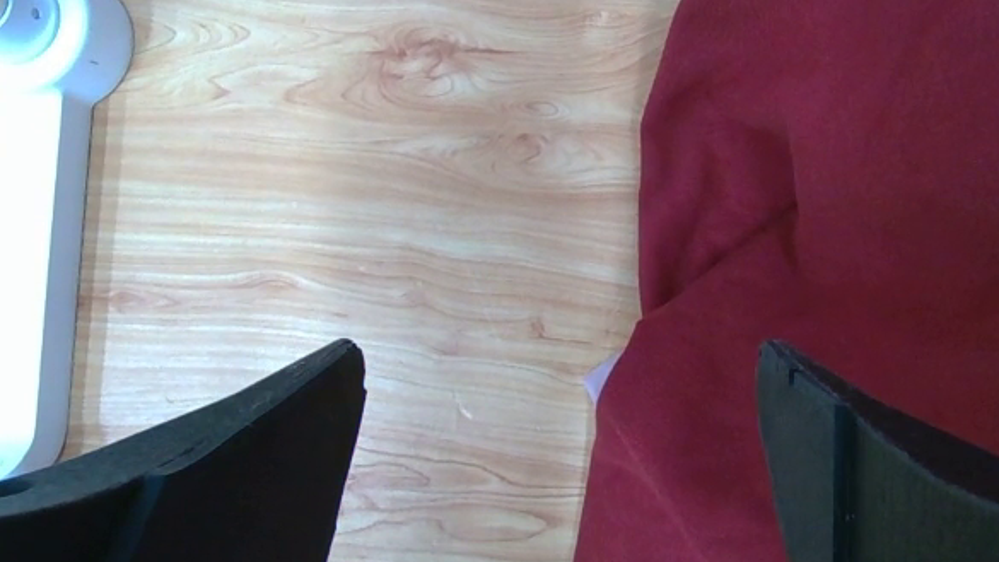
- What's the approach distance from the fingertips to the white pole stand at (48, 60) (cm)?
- 16.1 centimetres
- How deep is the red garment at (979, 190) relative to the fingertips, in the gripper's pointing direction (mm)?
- 39 millimetres
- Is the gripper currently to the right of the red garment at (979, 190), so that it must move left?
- no
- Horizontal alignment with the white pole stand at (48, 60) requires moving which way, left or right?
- left
